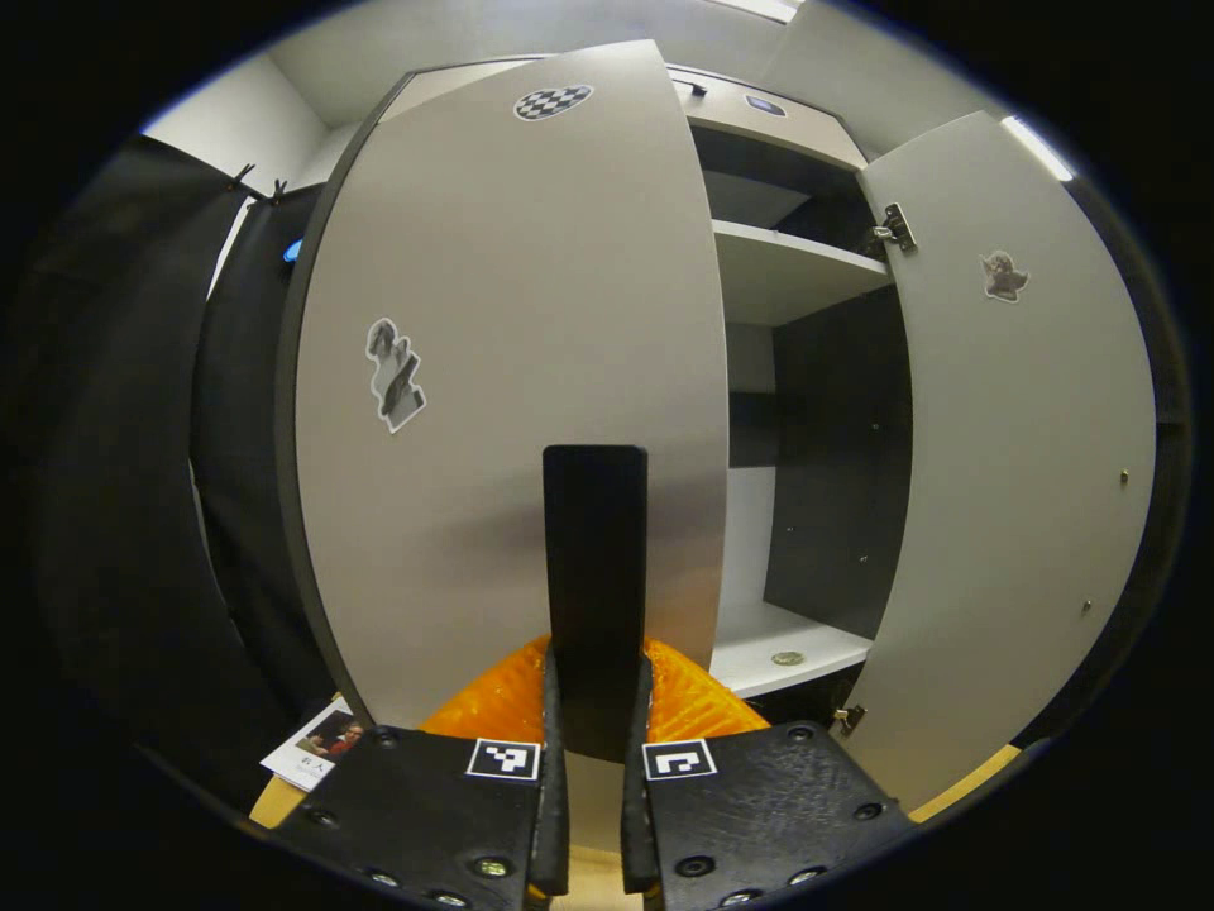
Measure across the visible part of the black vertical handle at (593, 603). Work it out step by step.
Actual span ≈ 2.8 cm
Edges: (550, 603), (644, 603)
Span in pixels = 644 − 550 = 94 px
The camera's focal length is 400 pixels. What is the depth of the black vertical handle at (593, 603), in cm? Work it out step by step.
Depth = focal length × actual span ÷ span in pixels = 400 × 2.8 ÷ 94 = 11.9 cm
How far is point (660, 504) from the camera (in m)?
0.199
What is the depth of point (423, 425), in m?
0.182
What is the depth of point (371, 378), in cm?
17.5
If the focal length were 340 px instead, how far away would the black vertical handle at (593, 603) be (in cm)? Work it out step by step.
Depth = focal length × actual span ÷ span in pixels = 340 × 2.8 ÷ 94 = 10.1 cm
